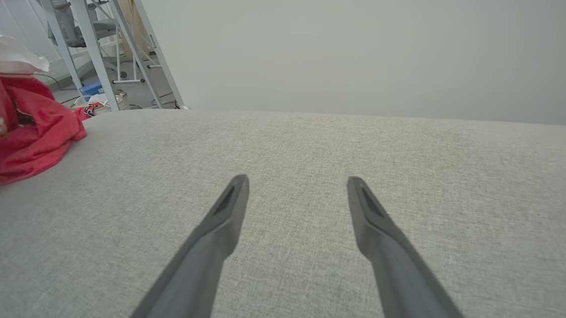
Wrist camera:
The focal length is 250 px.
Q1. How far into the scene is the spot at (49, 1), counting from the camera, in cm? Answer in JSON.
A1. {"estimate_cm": 136.6}

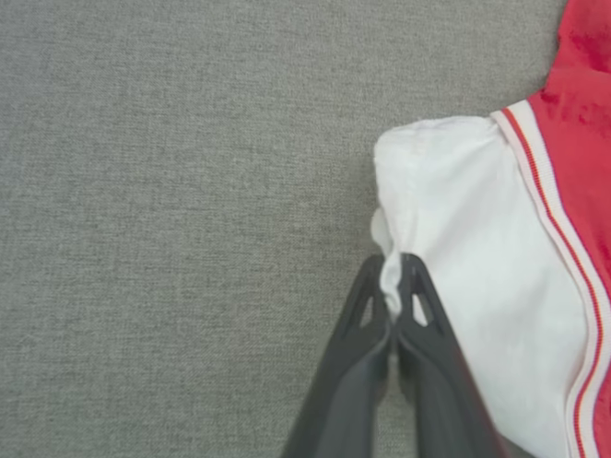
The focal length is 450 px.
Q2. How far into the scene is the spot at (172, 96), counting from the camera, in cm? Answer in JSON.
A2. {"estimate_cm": 20.8}

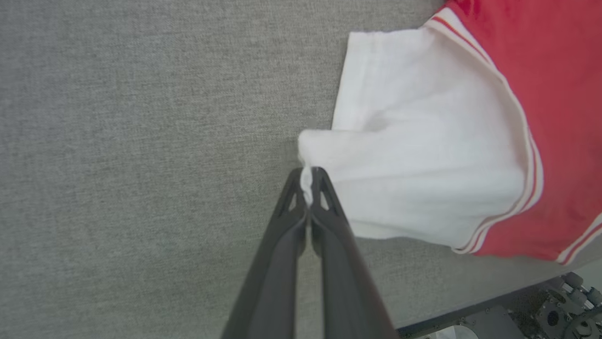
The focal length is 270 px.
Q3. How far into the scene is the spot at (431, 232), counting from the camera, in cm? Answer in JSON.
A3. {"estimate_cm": 14.6}

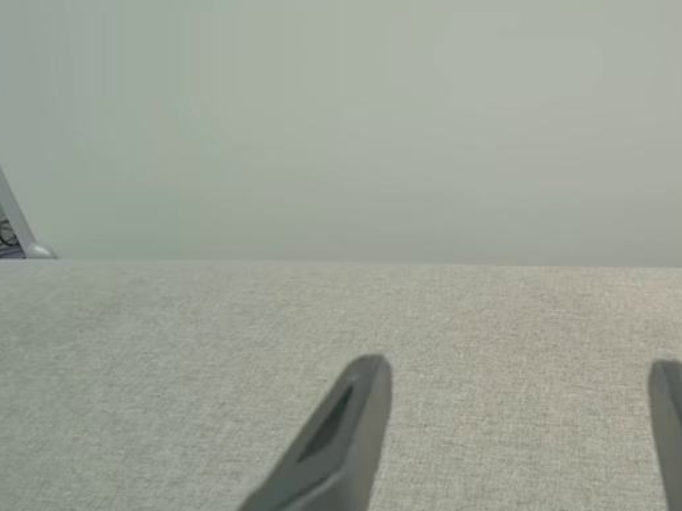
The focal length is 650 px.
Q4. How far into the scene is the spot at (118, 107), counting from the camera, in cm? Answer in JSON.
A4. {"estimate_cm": 77.2}

